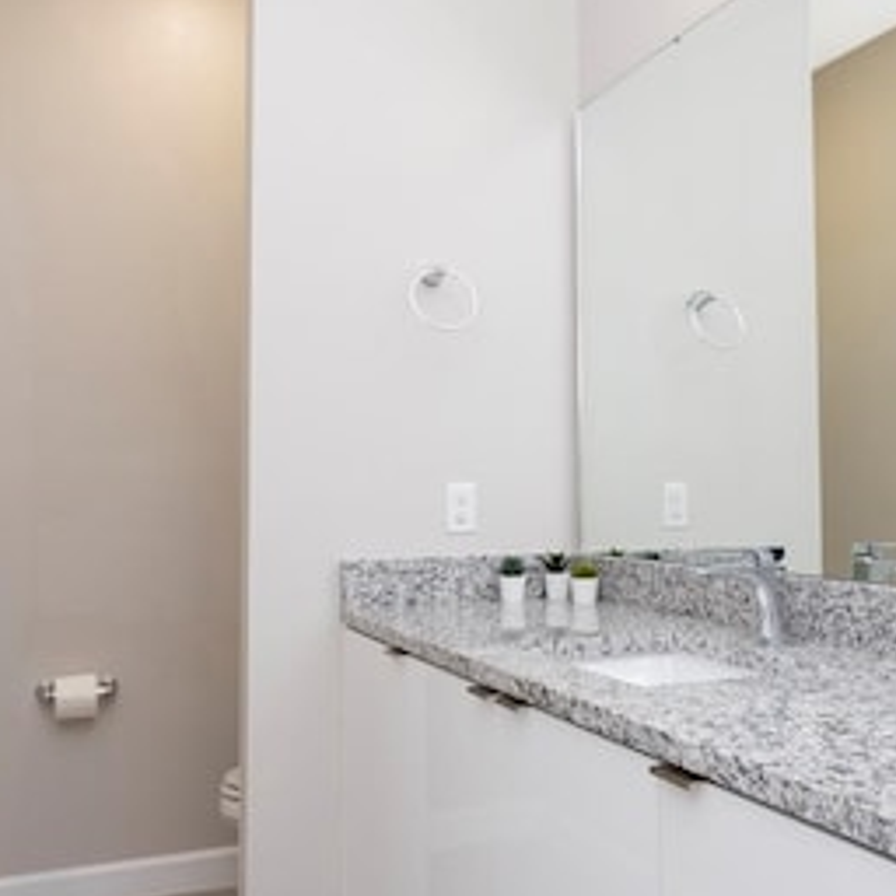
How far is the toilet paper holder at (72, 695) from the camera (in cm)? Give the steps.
Edge pixels: (35, 692), (118, 692)
Real span ≈ 23.4 cm
Span in pixels = 118 − 35 = 83 px
Focal length ≈ 1030 px
Distance from the camera = focal length × real span / span in pixels = 1030 × 23.4 / 83 = 290.4 cm
